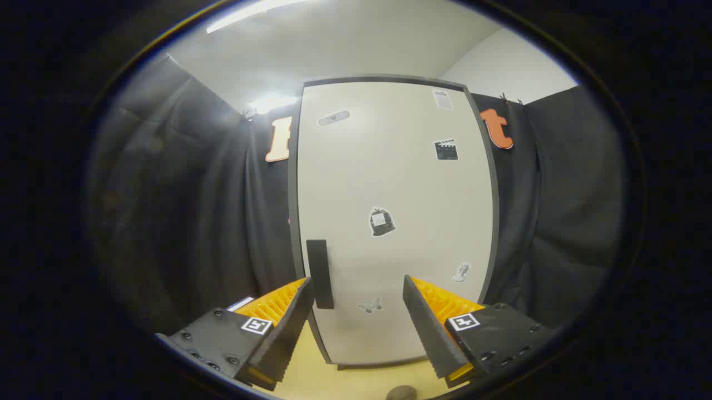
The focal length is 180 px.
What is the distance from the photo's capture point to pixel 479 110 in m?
0.67

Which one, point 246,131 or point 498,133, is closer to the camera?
point 498,133

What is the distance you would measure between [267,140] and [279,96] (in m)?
0.38

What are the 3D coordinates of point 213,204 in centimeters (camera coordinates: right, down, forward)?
(-66.6, -1.6, 62.9)

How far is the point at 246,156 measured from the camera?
85.1 centimetres

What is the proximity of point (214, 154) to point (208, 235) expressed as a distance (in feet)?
1.42

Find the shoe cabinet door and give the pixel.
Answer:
[389,222]

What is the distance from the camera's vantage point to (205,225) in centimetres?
56.8

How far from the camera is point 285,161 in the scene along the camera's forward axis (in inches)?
34.08

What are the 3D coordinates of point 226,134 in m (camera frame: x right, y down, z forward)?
(-0.696, -0.430, 0.676)

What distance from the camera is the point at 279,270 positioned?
0.82 metres

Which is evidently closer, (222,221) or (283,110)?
(222,221)

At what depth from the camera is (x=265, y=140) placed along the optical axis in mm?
873

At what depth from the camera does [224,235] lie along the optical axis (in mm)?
674

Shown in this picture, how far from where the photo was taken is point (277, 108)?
34.45 inches

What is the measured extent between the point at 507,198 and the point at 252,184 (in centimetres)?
130.9

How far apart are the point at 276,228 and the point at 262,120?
75.4 centimetres
